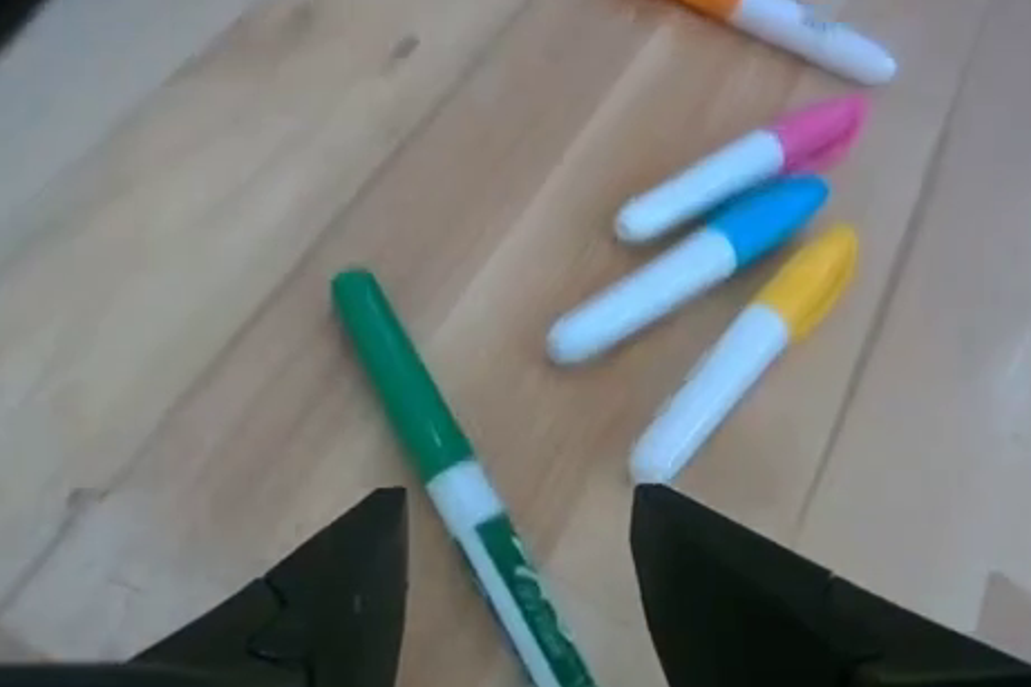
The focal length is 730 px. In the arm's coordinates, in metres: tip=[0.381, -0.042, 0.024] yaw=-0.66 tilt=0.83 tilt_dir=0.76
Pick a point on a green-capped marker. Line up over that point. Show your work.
Green-capped marker: pixel (428, 433)
Spot straight below the gripper: (498, 558)
Gap right in the picture: about -0.013 m
Gap up in the picture: about 0.023 m
Picture right, in the arm's axes = (cos(yaw), sin(yaw)) = (cos(-0.66), sin(-0.66)) = (0.790, -0.613)
Picture up, in the arm's axes = (-sin(yaw), cos(yaw)) = (0.613, 0.790)
Move = gap right * picture right + gap up * picture up = -0.013 * (0.790, -0.613) + 0.023 * (0.613, 0.790) = (0.004, 0.026) m
New position = tip + move = (0.381, -0.042) + (0.004, 0.026) = (0.385, -0.016) m
Length of the move = sqrt(0.004^2 + 0.026^2) = 0.026 m
Lined up before the move (within 0.02 m)? 0.026 >= 0.02, so no
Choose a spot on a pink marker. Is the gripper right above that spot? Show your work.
Pink marker: pixel (806, 142)
Spot straight below the gripper: (498, 558)
Gap right in the picture: about 0.082 m
Gap up in the picture: about 0.109 m
Picture right, in the arm's axes = (cos(yaw), sin(yaw)) = (cos(-0.66), sin(-0.66)) = (0.790, -0.613)
Picture up, in the arm's axes = (-sin(yaw), cos(yaw)) = (0.613, 0.790)
Move = gap right * picture right + gap up * picture up = 0.082 * (0.790, -0.613) + 0.109 * (0.613, 0.790) = (0.132, 0.036) m
New position = tip + move = (0.381, -0.042) + (0.132, 0.036) = (0.513, -0.006) m
Length of the move = sqrt(0.132^2 + 0.036^2) = 0.137 m
Lined up (within 0.02 m)? 0.137 >= 0.02, so no
